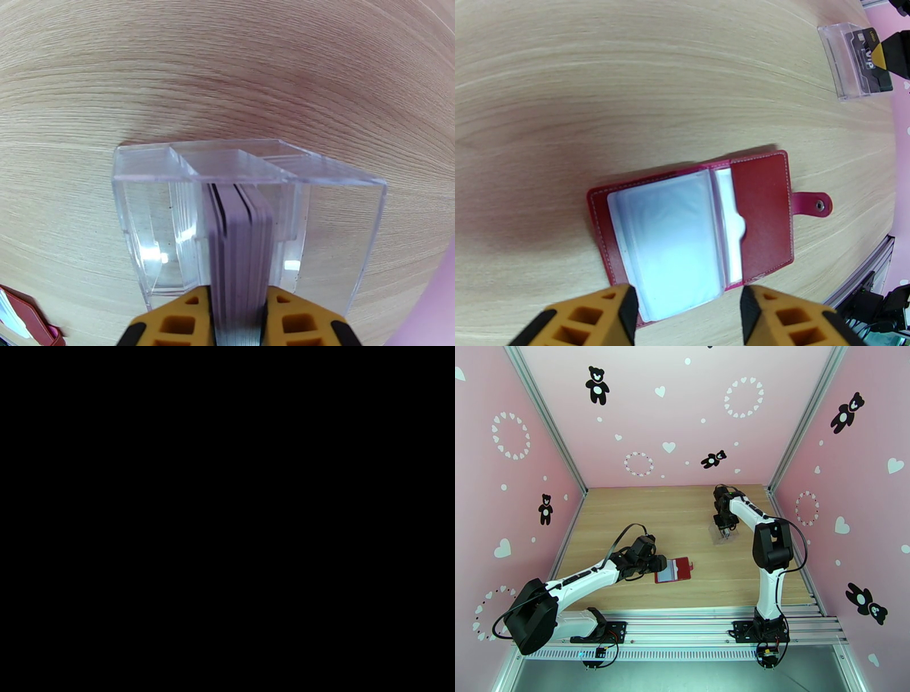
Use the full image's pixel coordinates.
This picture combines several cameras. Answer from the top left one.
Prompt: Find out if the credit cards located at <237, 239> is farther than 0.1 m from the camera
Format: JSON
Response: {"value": false}

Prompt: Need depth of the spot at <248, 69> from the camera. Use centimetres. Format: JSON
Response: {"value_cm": 11.8}

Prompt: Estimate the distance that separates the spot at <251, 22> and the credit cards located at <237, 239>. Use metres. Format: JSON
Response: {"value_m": 0.112}

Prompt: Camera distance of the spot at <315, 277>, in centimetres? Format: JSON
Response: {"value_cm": 17.3}

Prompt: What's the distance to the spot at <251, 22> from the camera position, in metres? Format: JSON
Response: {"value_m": 0.109}

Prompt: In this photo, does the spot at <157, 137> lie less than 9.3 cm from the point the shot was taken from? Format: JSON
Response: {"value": false}

